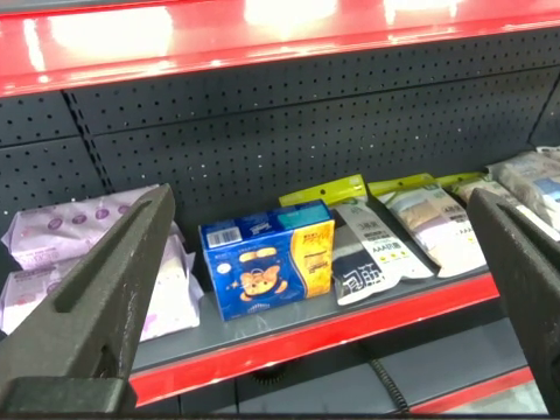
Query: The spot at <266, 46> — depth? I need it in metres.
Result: 0.238 metres
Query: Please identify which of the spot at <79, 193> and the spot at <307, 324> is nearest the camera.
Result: The spot at <307, 324>
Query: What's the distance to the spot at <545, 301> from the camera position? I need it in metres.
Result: 0.085 metres
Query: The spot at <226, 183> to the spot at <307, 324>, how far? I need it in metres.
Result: 0.291 metres
